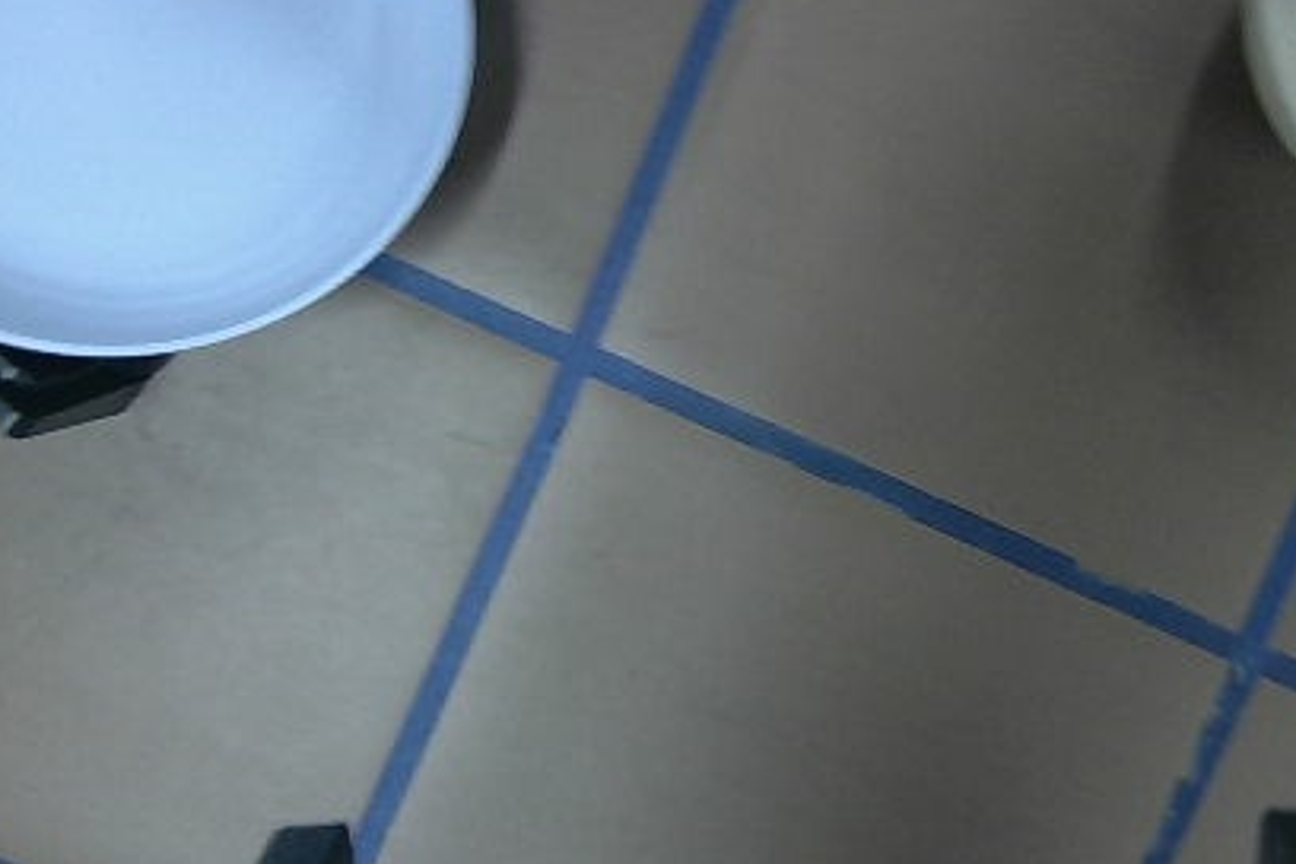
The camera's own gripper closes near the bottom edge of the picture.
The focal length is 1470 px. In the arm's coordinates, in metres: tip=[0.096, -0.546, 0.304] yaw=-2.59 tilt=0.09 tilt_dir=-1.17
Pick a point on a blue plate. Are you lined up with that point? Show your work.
Blue plate: at (100, 30)
Spot straight below the gripper: (717, 479)
Error right in the image ≈ -0.187 m
Error up in the image ≈ 0.144 m
Image right, in the arm's axes = (cos(yaw), sin(yaw)) = (cos(-2.59), sin(-2.59)) = (-0.852, -0.524)
Image up, in the arm's axes = (-sin(yaw), cos(yaw)) = (0.524, -0.852)
Move = error right * image right + error up * image up = -0.187 * (-0.852, -0.524) + 0.144 * (0.524, -0.852) = (0.235, -0.025) m
Goal = tip + move = (0.096, -0.546) + (0.235, -0.025) = (0.331, -0.571) m
Length of the move = sqrt(0.235^2 + (-0.025)^2) = 0.236 m
Lined up (within 0.02 m)? 0.236 >= 0.02, so no
